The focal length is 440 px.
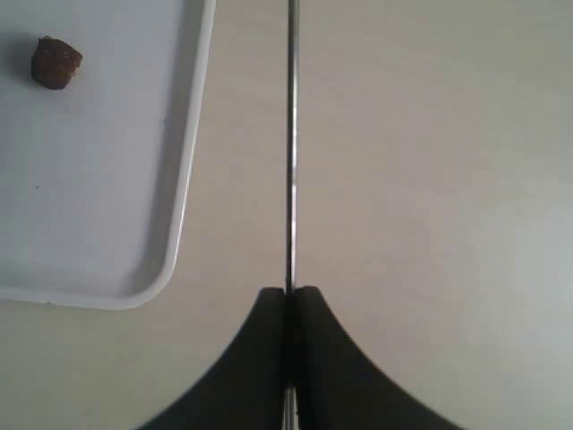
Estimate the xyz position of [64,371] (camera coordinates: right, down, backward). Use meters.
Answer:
(-0.122, 0.096, -0.245)

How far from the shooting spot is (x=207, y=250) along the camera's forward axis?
0.260 metres

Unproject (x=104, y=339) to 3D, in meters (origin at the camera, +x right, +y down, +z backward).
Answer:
(-0.101, 0.079, -0.248)

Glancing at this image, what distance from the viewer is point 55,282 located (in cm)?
24.5

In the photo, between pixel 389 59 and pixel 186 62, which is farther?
pixel 389 59

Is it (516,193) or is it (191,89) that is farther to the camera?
(516,193)

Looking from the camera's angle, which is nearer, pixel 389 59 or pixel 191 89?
pixel 191 89

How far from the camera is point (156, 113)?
10.11 inches

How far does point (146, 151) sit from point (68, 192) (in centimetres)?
4.7

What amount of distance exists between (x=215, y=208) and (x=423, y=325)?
0.151 meters

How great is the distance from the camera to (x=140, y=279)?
251 mm

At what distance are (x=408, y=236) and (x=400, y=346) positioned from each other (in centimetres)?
6.9

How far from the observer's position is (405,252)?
28.1 cm

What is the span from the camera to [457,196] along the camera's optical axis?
0.287m

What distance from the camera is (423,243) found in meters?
0.283

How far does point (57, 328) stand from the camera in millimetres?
245

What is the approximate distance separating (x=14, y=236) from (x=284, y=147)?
0.158 meters
